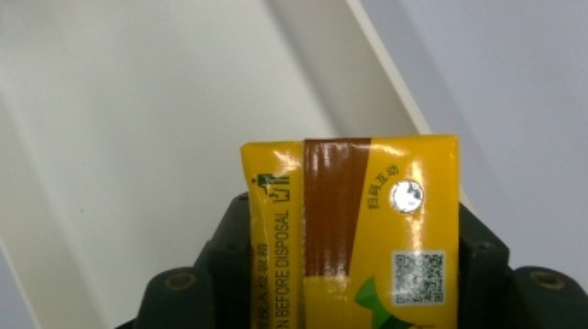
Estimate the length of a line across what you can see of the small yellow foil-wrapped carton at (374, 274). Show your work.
Actual size ≈ 4.1 cm
Opposite edges: (254, 274), (456, 274)
Size in the image = 456 - 254 = 202 px
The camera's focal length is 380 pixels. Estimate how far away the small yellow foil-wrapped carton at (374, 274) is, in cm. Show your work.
Depth = focal length · actual size / size in the image = 380 · 4.1 / 202 = 7.7 cm
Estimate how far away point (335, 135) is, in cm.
22.4
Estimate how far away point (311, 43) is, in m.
0.221
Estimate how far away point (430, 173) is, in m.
0.075
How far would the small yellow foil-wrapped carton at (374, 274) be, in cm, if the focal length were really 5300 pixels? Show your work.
Depth = focal length · actual size / size in the image = 5300 · 4.1 / 202 = 107.6 cm
